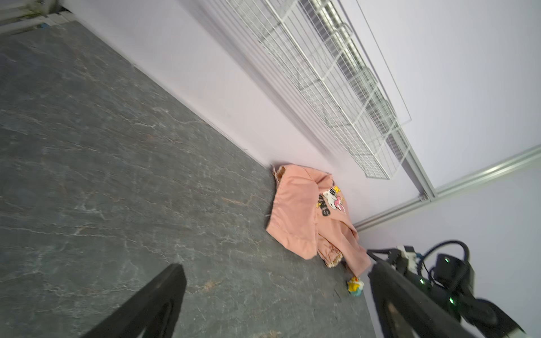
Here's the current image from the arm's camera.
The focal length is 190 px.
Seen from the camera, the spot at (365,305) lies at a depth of 0.716m.
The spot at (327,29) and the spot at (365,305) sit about 0.857m from each other.
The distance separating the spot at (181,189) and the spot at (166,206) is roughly 0.044m.
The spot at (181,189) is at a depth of 0.377m.
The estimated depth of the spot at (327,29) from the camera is 0.411m.
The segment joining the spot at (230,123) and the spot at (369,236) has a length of 0.797m.
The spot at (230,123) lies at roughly 0.585m from the camera.
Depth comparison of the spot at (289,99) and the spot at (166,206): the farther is the spot at (289,99).
